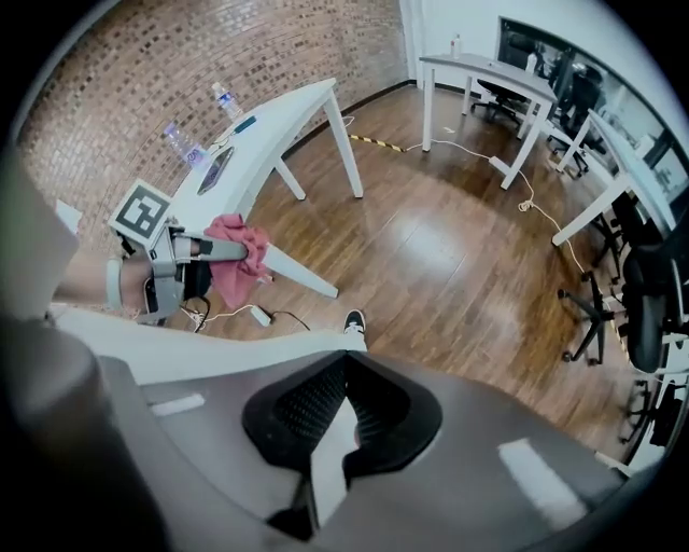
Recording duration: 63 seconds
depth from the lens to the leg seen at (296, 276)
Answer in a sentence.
I'd say 55.2 centimetres.

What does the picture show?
A fisheye view of a room with white tables, office chairs and a wooden floor, where a gripper holds a pinkish-red cloth beside a table.

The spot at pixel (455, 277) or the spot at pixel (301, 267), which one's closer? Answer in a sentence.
I'd say the spot at pixel (301, 267).

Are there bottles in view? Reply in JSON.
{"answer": "yes"}

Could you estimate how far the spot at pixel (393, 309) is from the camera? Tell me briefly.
About 83.8 centimetres.

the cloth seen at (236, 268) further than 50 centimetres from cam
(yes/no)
No

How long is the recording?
63 seconds

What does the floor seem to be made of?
The floor seems to be made of wood planks.

